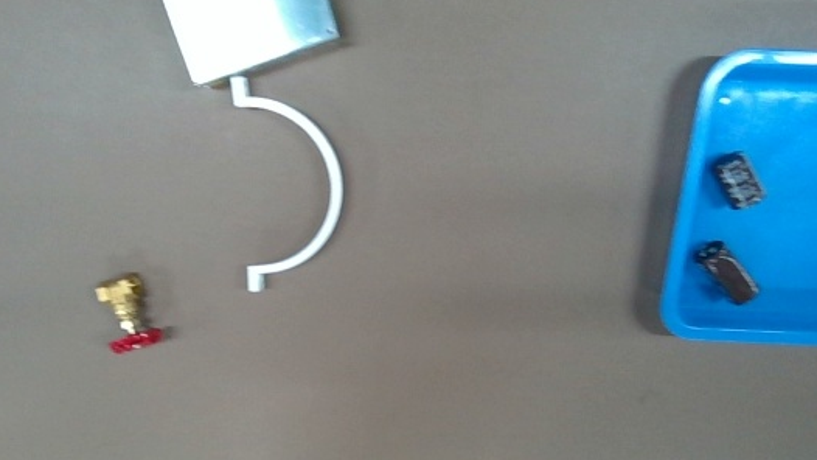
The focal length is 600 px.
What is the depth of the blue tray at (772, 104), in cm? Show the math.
Physical span ≈ 26.6 cm
Opposite edges: (757, 50), (757, 341)
Span in pixels = 341 - 50 = 291 px
Depth = focal length * physical span / span in pixels = 600 * 26.6 / 291 = 54.8 cm
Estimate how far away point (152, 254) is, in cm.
59.8
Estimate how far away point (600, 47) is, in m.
0.537
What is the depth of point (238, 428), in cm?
65.1
